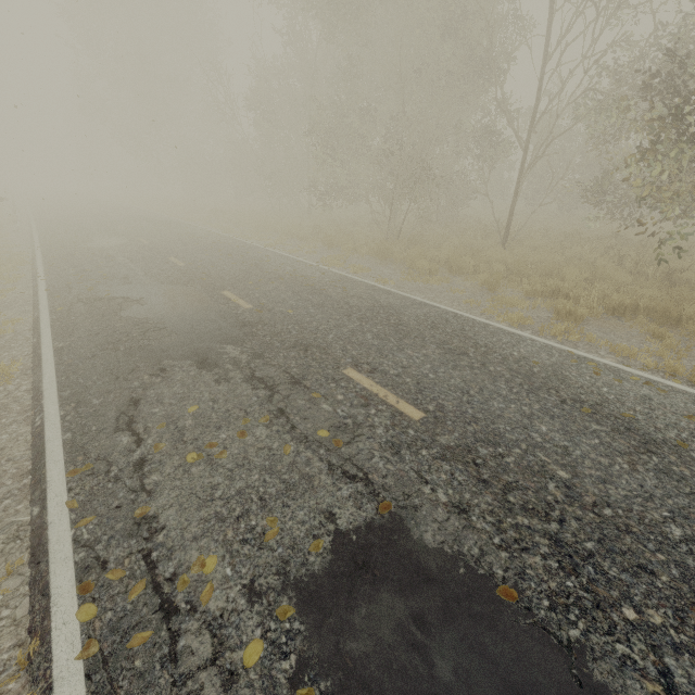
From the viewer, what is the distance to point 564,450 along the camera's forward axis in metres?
3.82

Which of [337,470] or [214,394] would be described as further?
[214,394]

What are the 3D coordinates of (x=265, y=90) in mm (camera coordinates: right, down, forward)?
(-4811, -15070, 20391)

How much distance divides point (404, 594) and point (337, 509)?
883 millimetres

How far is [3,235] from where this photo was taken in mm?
18656

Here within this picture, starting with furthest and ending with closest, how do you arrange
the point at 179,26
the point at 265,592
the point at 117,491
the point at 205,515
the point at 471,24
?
the point at 179,26, the point at 471,24, the point at 117,491, the point at 205,515, the point at 265,592

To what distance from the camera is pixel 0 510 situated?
350 centimetres

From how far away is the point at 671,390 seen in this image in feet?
16.4

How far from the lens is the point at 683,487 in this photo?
3377 mm

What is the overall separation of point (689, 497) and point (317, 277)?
8.69 m

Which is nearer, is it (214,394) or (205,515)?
(205,515)

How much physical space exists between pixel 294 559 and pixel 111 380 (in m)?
4.22

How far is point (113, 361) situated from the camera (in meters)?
5.84

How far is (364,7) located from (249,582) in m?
18.7

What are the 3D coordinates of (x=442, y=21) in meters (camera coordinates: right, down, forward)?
(3.73, -12.80, 13.63)

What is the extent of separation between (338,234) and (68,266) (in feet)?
32.2

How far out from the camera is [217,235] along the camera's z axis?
16.9 metres

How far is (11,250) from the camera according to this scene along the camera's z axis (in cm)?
1455

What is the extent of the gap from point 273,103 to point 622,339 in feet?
73.1

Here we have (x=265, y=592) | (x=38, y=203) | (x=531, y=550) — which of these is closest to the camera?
(x=265, y=592)

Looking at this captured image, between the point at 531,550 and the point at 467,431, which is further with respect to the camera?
the point at 467,431

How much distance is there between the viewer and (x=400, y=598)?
254 cm
